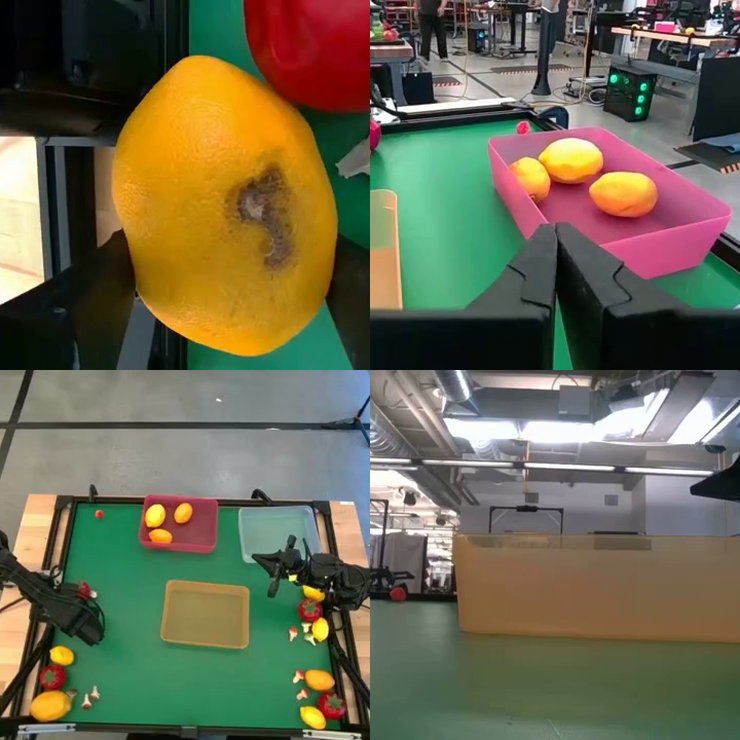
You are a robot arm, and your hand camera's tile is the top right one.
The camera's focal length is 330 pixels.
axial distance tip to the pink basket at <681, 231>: 16.5 cm
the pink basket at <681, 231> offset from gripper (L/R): 13.6 cm to the right
